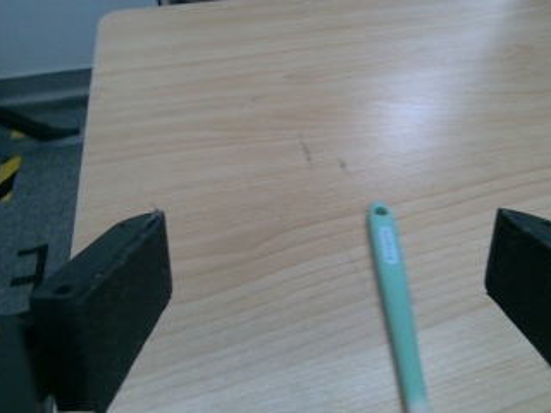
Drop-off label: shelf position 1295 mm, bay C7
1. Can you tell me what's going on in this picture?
A teal handle with a hole in its end lies on a light wood-grain table, with black gripper fingers at the left and right edges.
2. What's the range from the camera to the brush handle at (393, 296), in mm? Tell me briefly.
Somewhere near 183 mm.
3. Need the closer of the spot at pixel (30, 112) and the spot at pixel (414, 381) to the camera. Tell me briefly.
The spot at pixel (414, 381), I think.
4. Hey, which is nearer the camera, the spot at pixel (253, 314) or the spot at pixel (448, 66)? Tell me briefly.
The spot at pixel (253, 314), by the look of it.
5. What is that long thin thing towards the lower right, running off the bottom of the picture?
A teal handle
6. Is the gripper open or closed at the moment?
The gripper is open.
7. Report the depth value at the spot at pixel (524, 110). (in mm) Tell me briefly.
Looks like 291 mm.
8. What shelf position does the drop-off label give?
1295 mm
